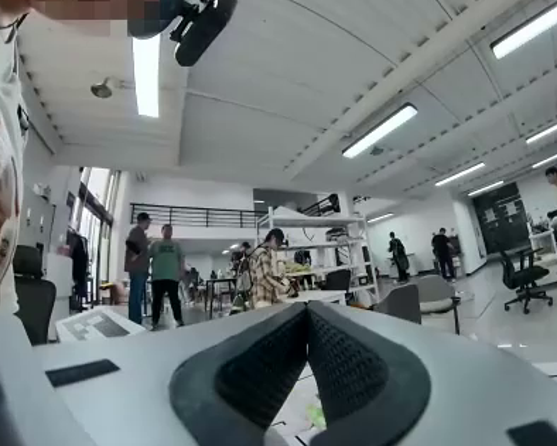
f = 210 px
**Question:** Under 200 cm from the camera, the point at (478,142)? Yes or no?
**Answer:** no

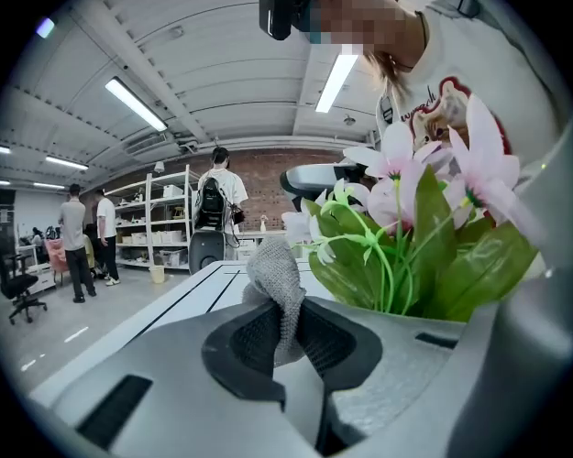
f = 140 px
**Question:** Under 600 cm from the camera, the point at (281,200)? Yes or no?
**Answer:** yes

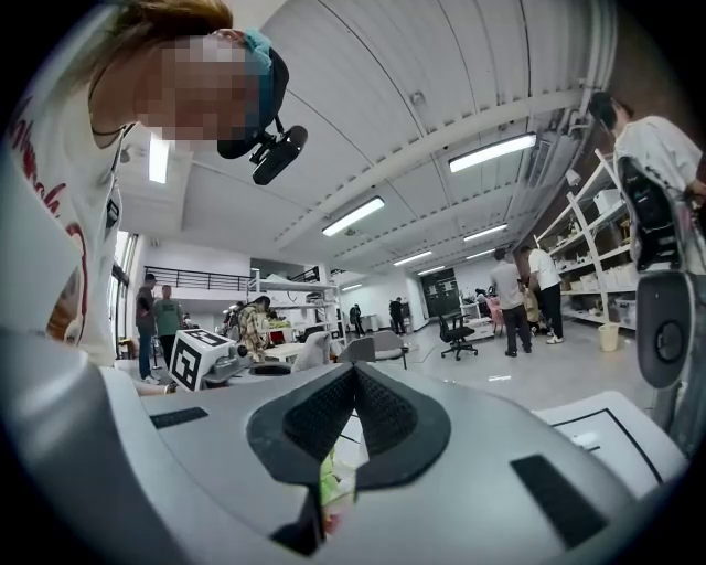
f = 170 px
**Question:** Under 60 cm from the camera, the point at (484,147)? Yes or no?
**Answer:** no

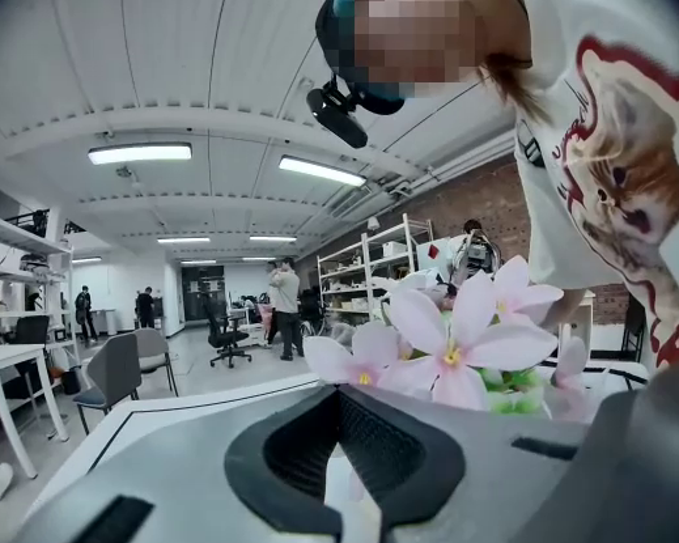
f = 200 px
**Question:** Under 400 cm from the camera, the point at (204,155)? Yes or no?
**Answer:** yes

